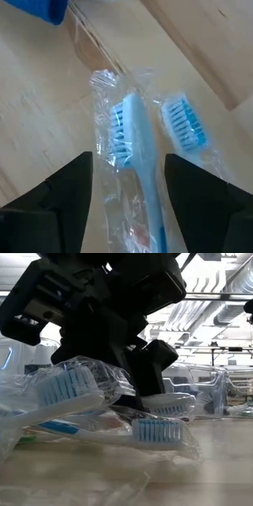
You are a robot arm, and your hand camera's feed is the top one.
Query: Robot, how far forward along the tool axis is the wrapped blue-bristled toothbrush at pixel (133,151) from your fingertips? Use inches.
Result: 0.4 inches
